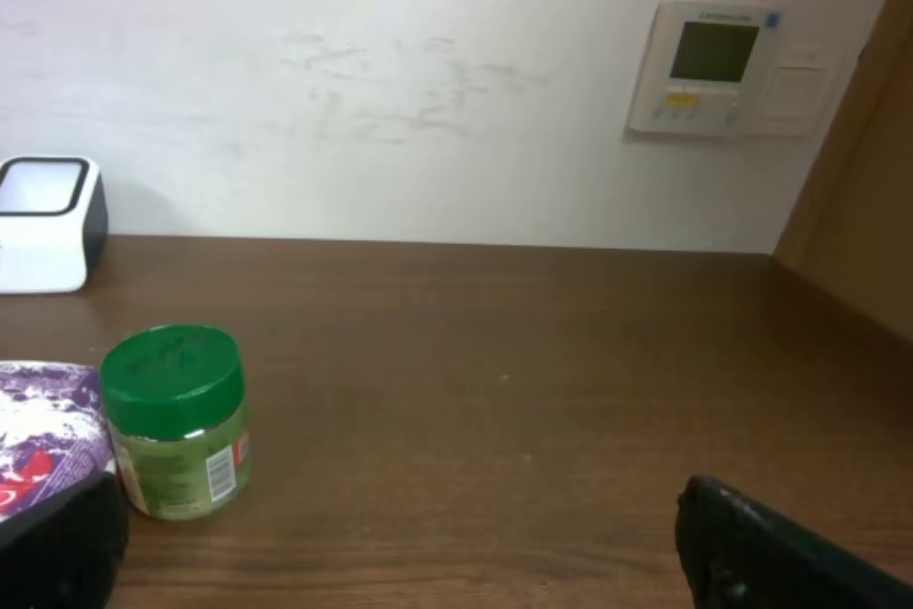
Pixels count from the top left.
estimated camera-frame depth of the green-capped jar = 10.4 inches
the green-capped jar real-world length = 3.9 inches
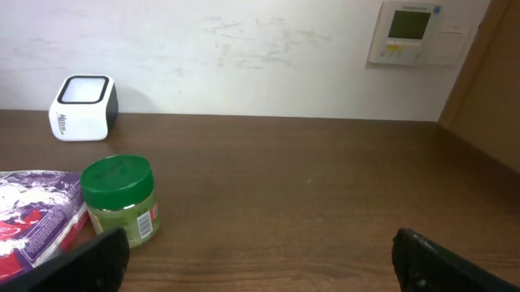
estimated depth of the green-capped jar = 10.2 inches
